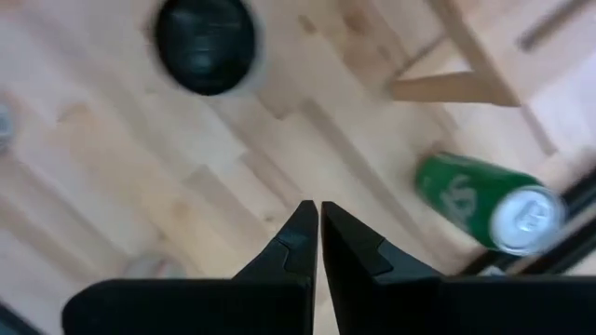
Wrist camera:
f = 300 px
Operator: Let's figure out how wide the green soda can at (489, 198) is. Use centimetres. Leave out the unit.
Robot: 6.1
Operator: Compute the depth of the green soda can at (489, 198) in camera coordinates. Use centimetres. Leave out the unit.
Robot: 22.6
